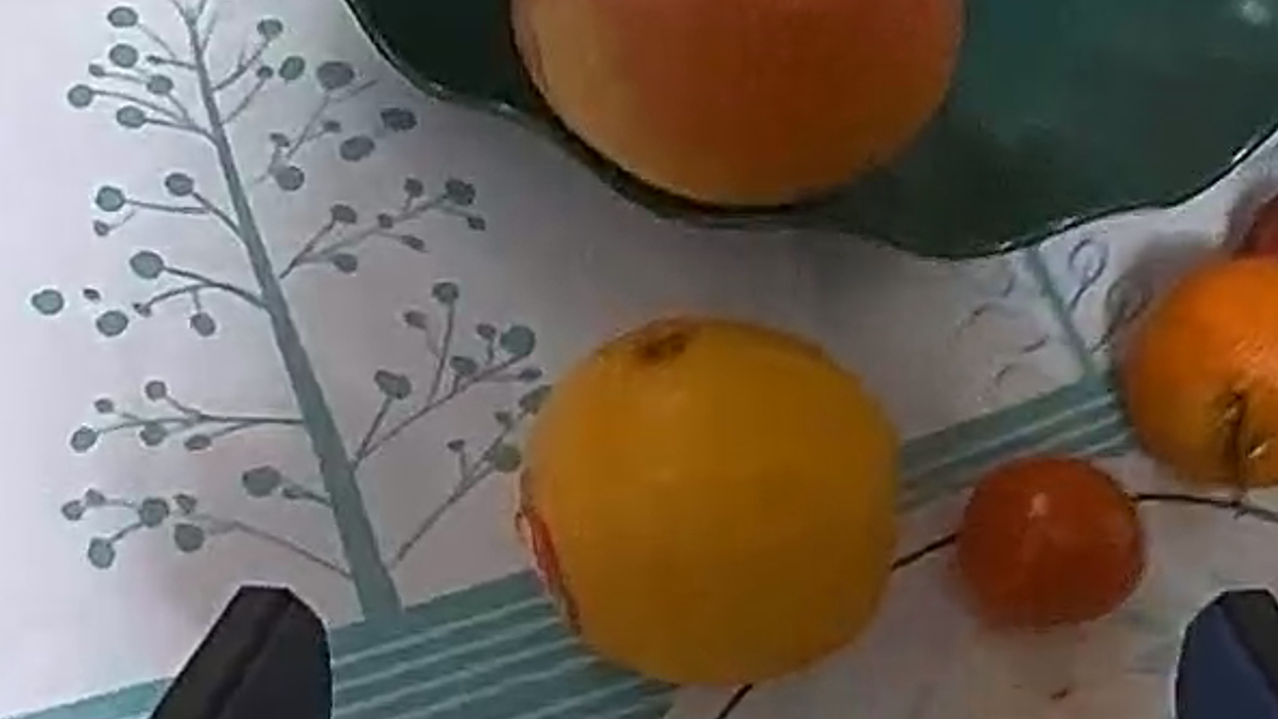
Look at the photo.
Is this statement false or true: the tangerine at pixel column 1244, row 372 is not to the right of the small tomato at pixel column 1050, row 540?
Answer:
false
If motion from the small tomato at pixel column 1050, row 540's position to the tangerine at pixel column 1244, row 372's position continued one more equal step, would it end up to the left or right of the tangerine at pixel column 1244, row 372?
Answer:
right
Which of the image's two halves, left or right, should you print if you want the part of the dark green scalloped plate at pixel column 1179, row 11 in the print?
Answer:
right
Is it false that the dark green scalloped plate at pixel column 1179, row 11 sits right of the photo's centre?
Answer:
no
